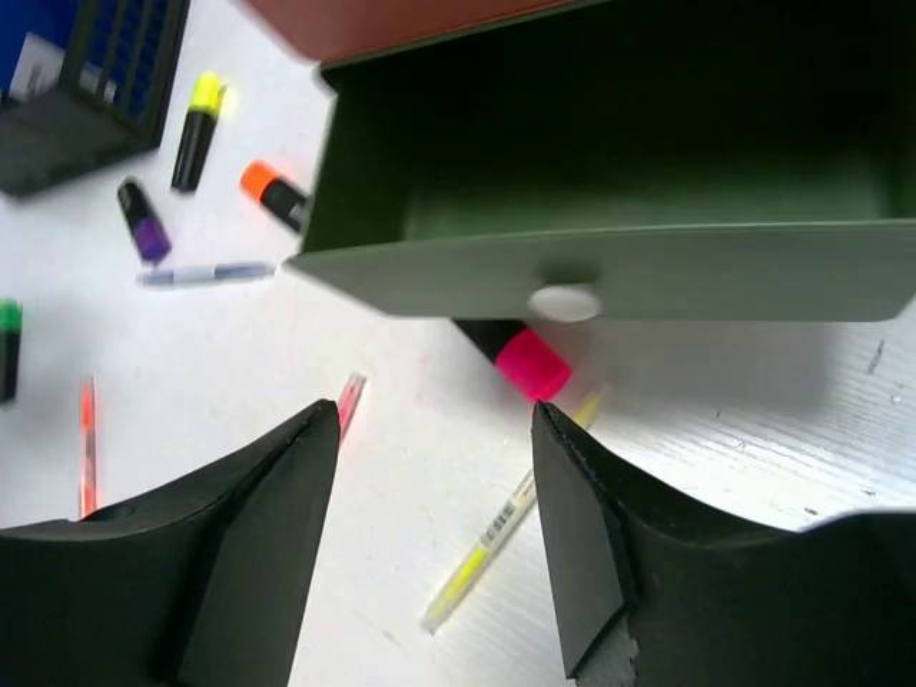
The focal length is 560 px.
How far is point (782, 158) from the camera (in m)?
0.188
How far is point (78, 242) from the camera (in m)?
0.546
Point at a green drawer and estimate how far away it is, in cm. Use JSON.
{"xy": [704, 158], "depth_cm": 20.0}
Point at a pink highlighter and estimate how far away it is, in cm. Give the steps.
Position in the image: (520, 354)
Opposite edges: (495, 366), (532, 330)
Apparent size = √((532 − 495)² + (366 − 330)²) = 52 px
Physical size ≈ 2.6 cm
Depth = focal length × physical size ÷ apparent size = 560 × 2.6 ÷ 52 = 28.0 cm
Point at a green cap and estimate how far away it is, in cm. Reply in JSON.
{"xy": [10, 311], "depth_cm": 55.3}
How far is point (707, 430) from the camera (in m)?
0.249
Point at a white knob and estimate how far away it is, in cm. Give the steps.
Position in the image: (570, 301)
Opposite edges: (528, 303), (601, 303)
Apparent size = 601 − 528 = 73 px
Physical size ≈ 2.3 cm
Depth = focal length × physical size ÷ apparent size = 560 × 2.3 ÷ 73 = 17.6 cm
